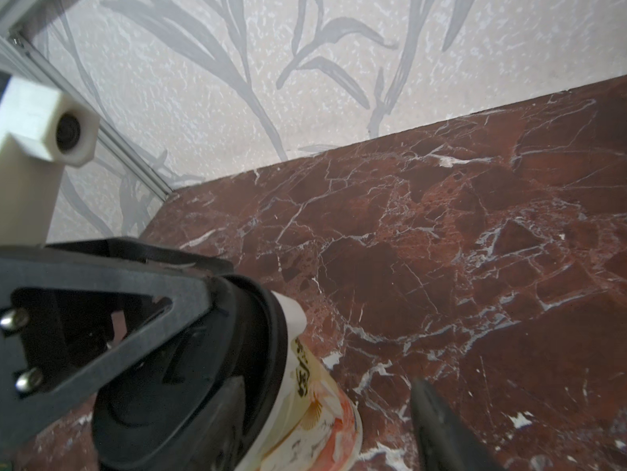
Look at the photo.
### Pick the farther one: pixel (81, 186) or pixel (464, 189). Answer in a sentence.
Pixel (81, 186) lies farther out.

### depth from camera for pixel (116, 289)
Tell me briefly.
111 millimeters, roughly.

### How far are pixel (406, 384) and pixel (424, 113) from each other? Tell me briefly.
approx 414 millimeters

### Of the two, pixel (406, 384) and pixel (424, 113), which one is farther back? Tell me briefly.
pixel (424, 113)

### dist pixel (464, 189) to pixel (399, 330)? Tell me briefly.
Looks like 192 millimeters.

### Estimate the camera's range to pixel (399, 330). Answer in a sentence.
I'd say 264 millimeters.

